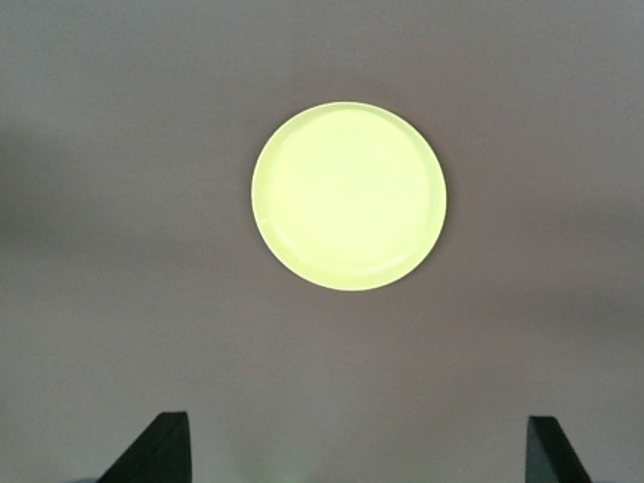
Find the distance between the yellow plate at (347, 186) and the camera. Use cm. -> 55.5 cm
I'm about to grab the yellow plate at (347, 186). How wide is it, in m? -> 0.186 m
